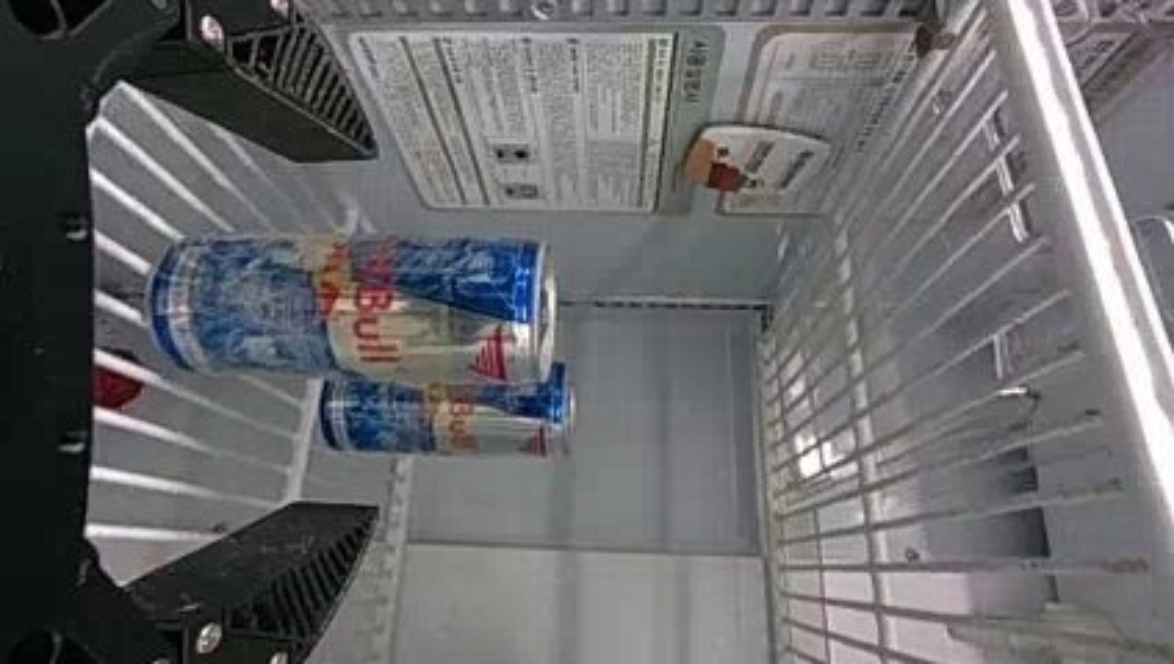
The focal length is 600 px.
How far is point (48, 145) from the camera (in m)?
0.075
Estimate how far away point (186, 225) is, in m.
0.398
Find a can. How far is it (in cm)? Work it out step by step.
Location: (408, 311)
Edge pixels: (349, 378), (353, 240)
Apparent span = √((353 − 349)² + (378 − 240)²) = 138 px
Actual span ≈ 4.7 cm
Depth = focal length × actual span / apparent span = 600 × 4.7 / 138 = 20.4 cm
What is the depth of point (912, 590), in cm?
41.9
